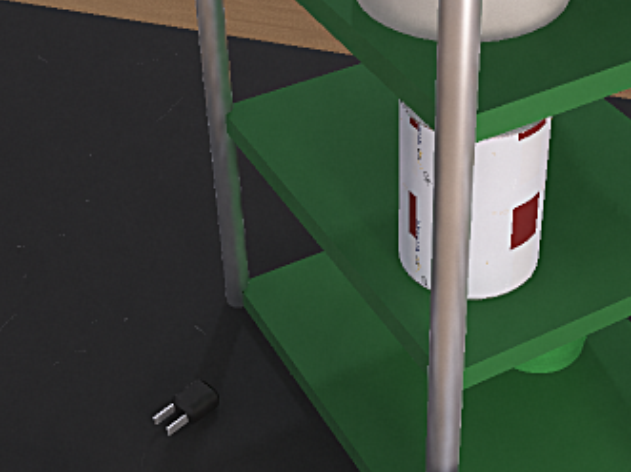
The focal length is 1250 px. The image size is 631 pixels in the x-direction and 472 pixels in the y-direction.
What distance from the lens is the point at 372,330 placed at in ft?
2.77

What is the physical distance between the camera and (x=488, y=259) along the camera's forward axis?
623 millimetres

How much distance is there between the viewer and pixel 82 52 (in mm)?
1156

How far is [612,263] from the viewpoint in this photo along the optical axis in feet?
2.18

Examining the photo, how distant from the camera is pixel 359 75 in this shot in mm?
811

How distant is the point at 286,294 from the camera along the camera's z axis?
0.88 metres

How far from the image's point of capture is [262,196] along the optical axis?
98.3 centimetres

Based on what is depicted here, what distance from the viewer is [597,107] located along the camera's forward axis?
0.77 m
